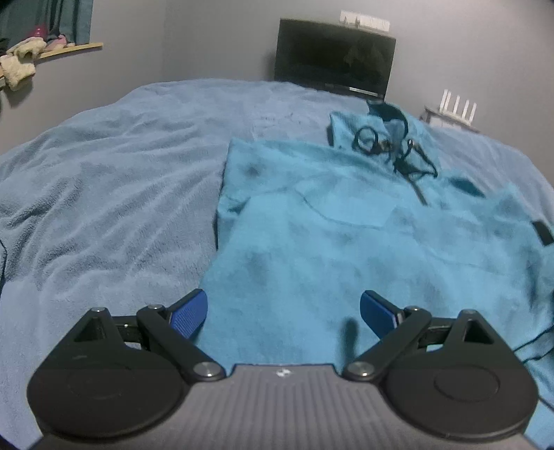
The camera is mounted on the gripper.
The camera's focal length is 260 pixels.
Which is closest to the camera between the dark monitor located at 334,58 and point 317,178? Depth-wise, of the dark monitor located at 334,58 and point 317,178, the nearer is point 317,178.
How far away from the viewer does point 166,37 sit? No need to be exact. Point 166,37 is at a depth of 1.62 m.
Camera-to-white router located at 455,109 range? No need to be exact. The estimated depth of the white router located at 455,109 from the camera is 1.39 m.
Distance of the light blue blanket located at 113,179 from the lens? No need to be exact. The camera's distance to the light blue blanket located at 113,179 comes out to 0.30 m.
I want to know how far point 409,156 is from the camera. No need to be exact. Point 409,156 appears at a camera distance of 0.43 m.
